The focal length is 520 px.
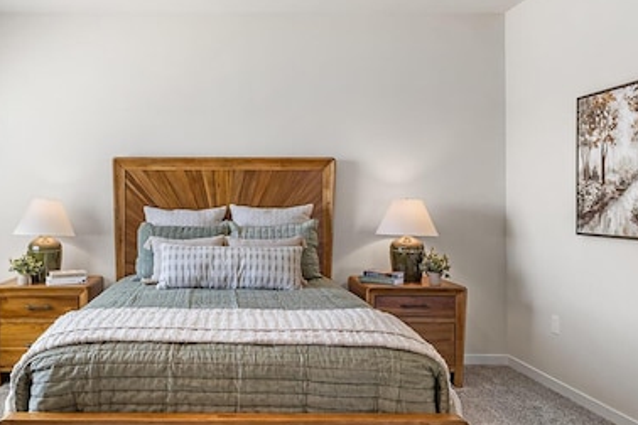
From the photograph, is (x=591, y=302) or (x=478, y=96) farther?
(x=478, y=96)

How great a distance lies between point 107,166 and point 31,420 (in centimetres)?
248

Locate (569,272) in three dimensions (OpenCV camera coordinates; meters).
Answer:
(1.54, 0.38, 3.56)

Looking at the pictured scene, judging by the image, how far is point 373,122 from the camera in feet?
13.3

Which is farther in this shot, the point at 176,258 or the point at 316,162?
the point at 316,162

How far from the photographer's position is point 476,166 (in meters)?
4.20

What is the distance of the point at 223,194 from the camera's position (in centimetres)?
376

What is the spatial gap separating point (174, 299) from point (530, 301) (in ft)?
8.51

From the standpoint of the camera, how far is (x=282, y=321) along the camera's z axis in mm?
2062

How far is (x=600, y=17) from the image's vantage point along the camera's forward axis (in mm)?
3312

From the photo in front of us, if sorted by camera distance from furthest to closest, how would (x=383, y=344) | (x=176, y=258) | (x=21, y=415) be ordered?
(x=176, y=258), (x=383, y=344), (x=21, y=415)

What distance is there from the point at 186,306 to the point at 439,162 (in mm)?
2430

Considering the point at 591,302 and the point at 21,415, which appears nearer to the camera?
the point at 21,415

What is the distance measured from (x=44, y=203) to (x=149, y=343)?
212cm

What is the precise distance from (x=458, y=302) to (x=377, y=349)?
1.88 m

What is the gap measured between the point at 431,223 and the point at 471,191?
0.62 metres

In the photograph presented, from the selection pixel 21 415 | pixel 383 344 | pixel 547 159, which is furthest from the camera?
pixel 547 159

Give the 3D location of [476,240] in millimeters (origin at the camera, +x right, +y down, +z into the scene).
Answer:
(1166, 219, 4190)

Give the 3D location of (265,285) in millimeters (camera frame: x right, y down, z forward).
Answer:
(-314, 426, 2980)

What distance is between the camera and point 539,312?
385cm

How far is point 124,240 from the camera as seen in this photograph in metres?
3.65

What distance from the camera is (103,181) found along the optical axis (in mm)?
3706

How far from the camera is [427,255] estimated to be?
389cm
